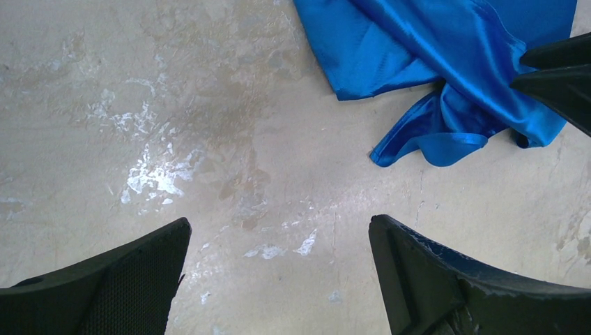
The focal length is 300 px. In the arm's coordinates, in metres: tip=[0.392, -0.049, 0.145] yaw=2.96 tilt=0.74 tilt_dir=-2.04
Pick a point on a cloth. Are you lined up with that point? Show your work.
Cloth: at (390, 45)
Spot straight below the gripper: (254, 180)
Error right in the image ≈ 0.119 m
Error up in the image ≈ 0.121 m
Image right, in the arm's axes = (cos(yaw), sin(yaw)) = (cos(2.96), sin(2.96)) = (-0.984, 0.181)
Image up, in the arm's axes = (-sin(yaw), cos(yaw)) = (-0.181, -0.984)
Move = error right × image right + error up × image up = 0.119 × (-0.984, 0.181) + 0.121 × (-0.181, -0.984) = (-0.139, -0.098) m
New position = tip + move = (0.392, -0.049) + (-0.139, -0.098) = (0.253, -0.147) m
Length of the move = √((-0.139)² + (-0.098)²) = 0.170 m
Lined up (within 0.02 m)? 0.170 ≥ 0.02, so no
